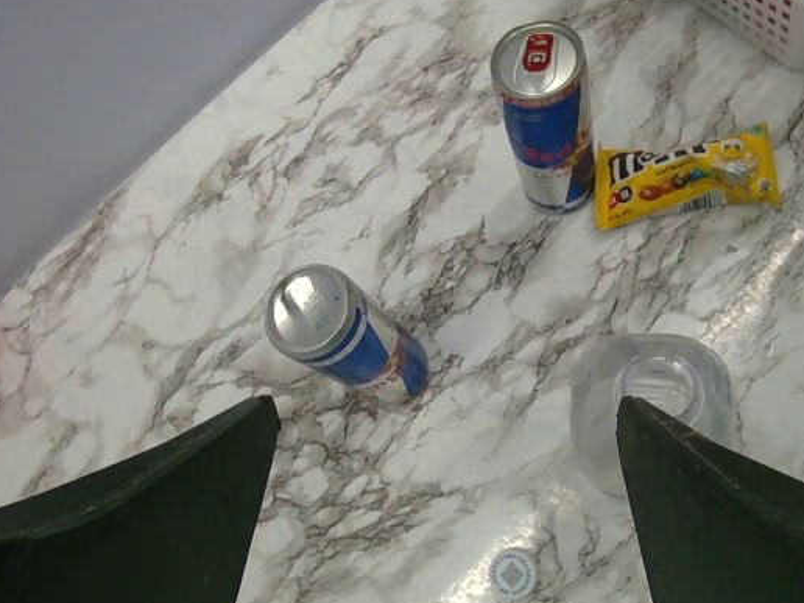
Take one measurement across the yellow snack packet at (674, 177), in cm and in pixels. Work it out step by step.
True span ~ 11.3 cm
Edge pixels: (595, 187), (773, 165)
Span in pixels = sqrt((773 - 595)**2 + (187 - 165)**2) = 179 px
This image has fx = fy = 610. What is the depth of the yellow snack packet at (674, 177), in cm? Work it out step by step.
Distance from the camera = focal length * true span / span in pixels = 610 * 11.3 / 179 = 38.5 cm
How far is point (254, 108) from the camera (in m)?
0.545
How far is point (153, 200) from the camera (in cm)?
54.1
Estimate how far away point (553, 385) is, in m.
0.408
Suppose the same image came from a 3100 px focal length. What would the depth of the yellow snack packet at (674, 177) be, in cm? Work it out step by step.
Distance from the camera = focal length * true span / span in pixels = 3100 * 11.3 / 179 = 195.7 cm
